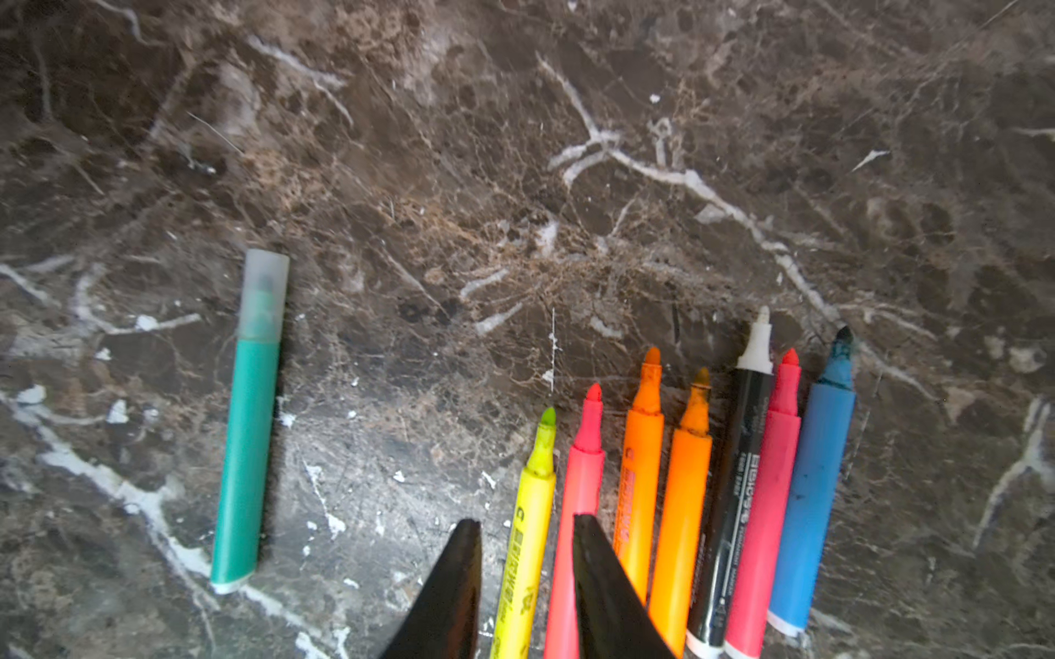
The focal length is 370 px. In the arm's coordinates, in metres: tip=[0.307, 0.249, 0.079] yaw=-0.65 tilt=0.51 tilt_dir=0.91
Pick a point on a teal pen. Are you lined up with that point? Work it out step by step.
Teal pen: at (250, 415)
Where the gripper would land: (526, 464)
Offset right in the picture ~ -0.115 m
Offset up in the picture ~ 0.019 m
Picture right, in the arm's axes = (cos(yaw), sin(yaw)) = (cos(-0.65), sin(-0.65)) = (0.796, -0.605)
Picture up, in the arm's axes = (-sin(yaw), cos(yaw)) = (0.605, 0.796)
Move = offset right * picture right + offset up * picture up = -0.115 * (0.796, -0.605) + 0.019 * (0.605, 0.796) = (-0.080, 0.085) m
New position = tip + move = (0.307, 0.249) + (-0.080, 0.085) = (0.227, 0.334) m
Length of the move = sqrt((-0.080)**2 + 0.085**2) = 0.117 m
Lined up (within 0.02 m)? 0.117 >= 0.02, so no
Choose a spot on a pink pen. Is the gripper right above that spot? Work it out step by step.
Pink pen: at (745, 630)
Where the gripper would land: (526, 464)
Offset right in the picture ~ 0.090 m
Offset up in the picture ~ -0.062 m
Picture right, in the arm's axes = (cos(yaw), sin(yaw)) = (cos(-0.65), sin(-0.65)) = (0.796, -0.605)
Picture up, in the arm's axes = (-sin(yaw), cos(yaw)) = (0.605, 0.796)
Move = offset right * picture right + offset up * picture up = 0.090 * (0.796, -0.605) + (-0.062) * (0.605, 0.796) = (0.034, -0.104) m
New position = tip + move = (0.307, 0.249) + (0.034, -0.104) = (0.341, 0.145) m
Length of the move = sqrt(0.034**2 + (-0.104)**2) = 0.109 m
Lined up (within 0.02 m)? 0.109 >= 0.02, so no
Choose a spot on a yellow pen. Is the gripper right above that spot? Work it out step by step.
Yellow pen: at (529, 531)
Where the gripper would land: (526, 464)
Offset right in the picture ~ 0.000 m
Offset up in the picture ~ -0.025 m
Picture right, in the arm's axes = (cos(yaw), sin(yaw)) = (cos(-0.65), sin(-0.65)) = (0.796, -0.605)
Picture up, in the arm's axes = (-sin(yaw), cos(yaw)) = (0.605, 0.796)
Move = offset right * picture right + offset up * picture up = 0.000 * (0.796, -0.605) + (-0.025) * (0.605, 0.796) = (-0.015, -0.020) m
New position = tip + move = (0.307, 0.249) + (-0.015, -0.020) = (0.292, 0.229) m
Length of the move = sqrt((-0.015)**2 + (-0.020)**2) = 0.025 m
Lined up (within 0.02 m)? 0.025 >= 0.02, so no
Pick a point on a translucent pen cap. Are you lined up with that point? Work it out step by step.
Translucent pen cap: at (261, 310)
Where the gripper would land: (526, 464)
Offset right in the picture ~ -0.112 m
Offset up in the picture ~ 0.059 m
Picture right, in the arm's axes = (cos(yaw), sin(yaw)) = (cos(-0.65), sin(-0.65)) = (0.796, -0.605)
Picture up, in the arm's axes = (-sin(yaw), cos(yaw)) = (0.605, 0.796)
Move = offset right * picture right + offset up * picture up = -0.112 * (0.796, -0.605) + 0.059 * (0.605, 0.796) = (-0.053, 0.115) m
New position = tip + move = (0.307, 0.249) + (-0.053, 0.115) = (0.254, 0.364) m
Length of the move = sqrt((-0.053)**2 + 0.115**2) = 0.127 m
Lined up (within 0.02 m)? 0.127 >= 0.02, so no
